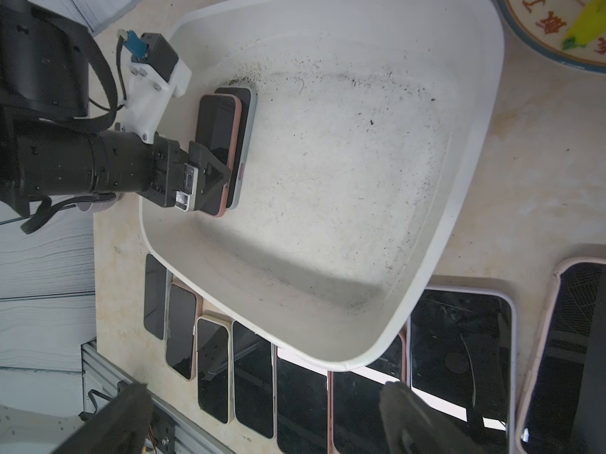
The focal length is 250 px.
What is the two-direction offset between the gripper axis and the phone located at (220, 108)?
left by 0.067 m, up by 0.081 m
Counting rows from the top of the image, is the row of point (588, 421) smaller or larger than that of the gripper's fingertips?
larger
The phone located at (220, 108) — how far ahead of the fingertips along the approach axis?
0.321 m
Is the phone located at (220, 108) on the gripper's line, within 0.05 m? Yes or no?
no
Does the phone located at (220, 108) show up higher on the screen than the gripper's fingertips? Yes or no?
yes
